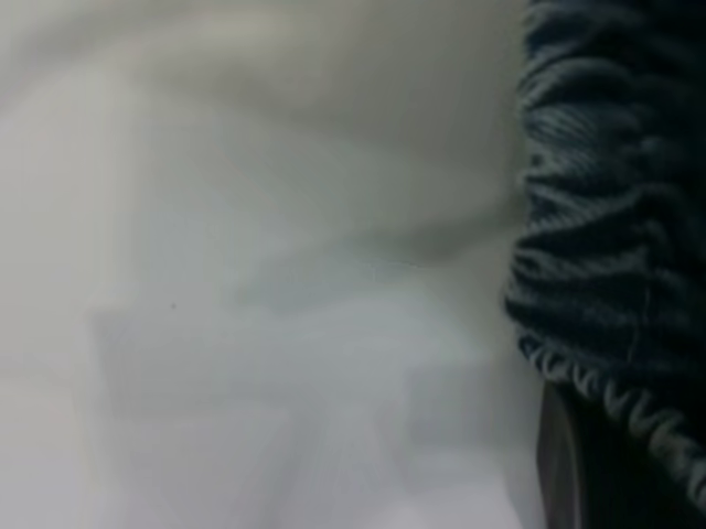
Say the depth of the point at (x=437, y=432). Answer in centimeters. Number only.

13

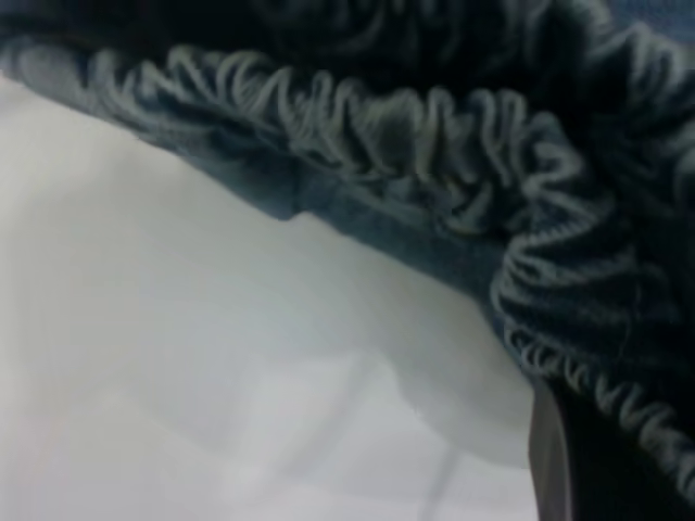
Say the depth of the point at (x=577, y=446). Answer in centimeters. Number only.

10

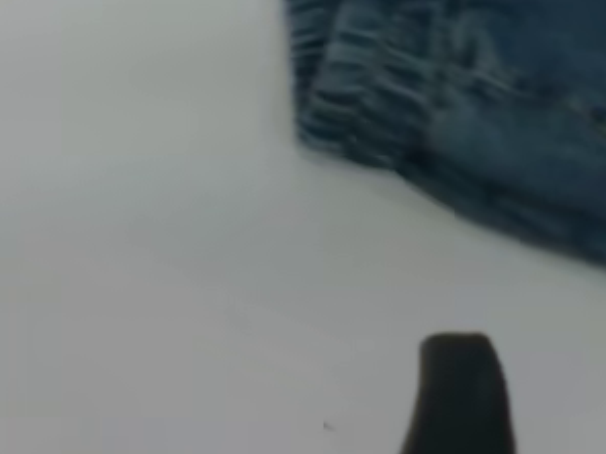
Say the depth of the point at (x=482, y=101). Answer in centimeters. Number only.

44

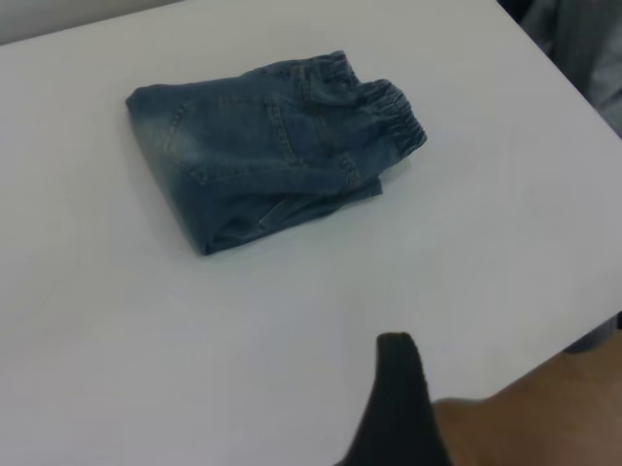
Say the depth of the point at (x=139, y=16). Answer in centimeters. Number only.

74

